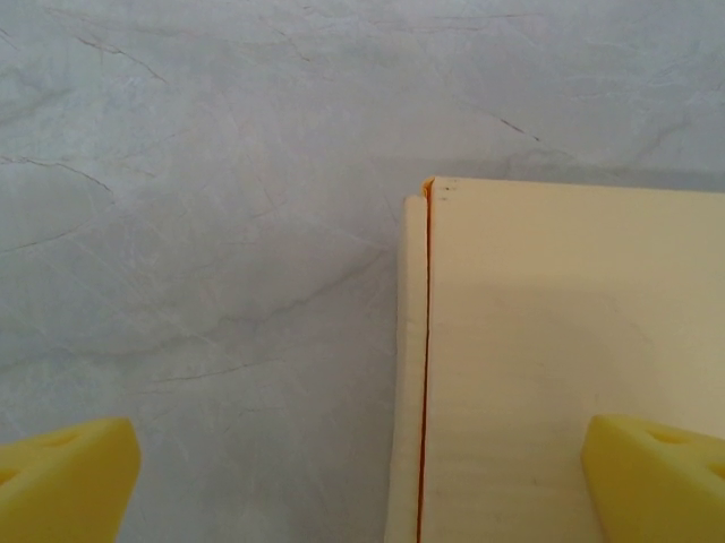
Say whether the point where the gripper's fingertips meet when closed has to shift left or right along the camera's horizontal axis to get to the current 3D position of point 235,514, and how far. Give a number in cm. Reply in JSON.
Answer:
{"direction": "left", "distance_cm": 3.8}

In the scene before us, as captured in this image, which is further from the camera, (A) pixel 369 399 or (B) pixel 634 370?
(A) pixel 369 399

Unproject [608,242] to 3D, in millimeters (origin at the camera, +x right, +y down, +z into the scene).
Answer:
(65, -8, 114)

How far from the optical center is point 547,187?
12.2 cm

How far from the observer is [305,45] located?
194mm

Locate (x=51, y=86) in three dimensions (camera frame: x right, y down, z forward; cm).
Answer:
(-13.3, -8.1, 19.2)

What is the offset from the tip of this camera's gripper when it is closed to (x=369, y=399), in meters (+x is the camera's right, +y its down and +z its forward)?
(0.004, 0.006, 0.053)

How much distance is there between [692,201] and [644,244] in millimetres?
20

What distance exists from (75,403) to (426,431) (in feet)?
0.40

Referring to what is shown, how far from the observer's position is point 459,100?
182 millimetres

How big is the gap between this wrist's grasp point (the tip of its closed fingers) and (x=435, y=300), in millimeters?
38

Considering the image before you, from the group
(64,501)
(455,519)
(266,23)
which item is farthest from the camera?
(266,23)

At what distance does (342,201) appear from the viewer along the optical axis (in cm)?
16.9

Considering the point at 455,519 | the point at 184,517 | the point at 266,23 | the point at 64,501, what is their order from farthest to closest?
the point at 266,23, the point at 184,517, the point at 455,519, the point at 64,501

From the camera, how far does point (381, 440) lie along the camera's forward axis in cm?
14.1

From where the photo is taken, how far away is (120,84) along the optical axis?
0.19 m

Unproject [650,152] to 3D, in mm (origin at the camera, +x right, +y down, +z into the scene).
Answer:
(114, -47, 171)

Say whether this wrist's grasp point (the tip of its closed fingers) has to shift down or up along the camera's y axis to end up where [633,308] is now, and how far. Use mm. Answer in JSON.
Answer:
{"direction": "up", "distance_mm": 27}

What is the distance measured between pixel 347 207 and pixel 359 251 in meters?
0.02

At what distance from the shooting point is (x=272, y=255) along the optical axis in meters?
0.16

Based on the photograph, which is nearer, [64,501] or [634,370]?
[64,501]

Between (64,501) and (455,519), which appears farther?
(455,519)

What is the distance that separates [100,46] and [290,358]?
0.548 feet

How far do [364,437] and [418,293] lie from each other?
57mm

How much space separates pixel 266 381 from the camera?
0.15 metres

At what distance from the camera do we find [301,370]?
0.490 ft

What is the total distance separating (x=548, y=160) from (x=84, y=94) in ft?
0.64
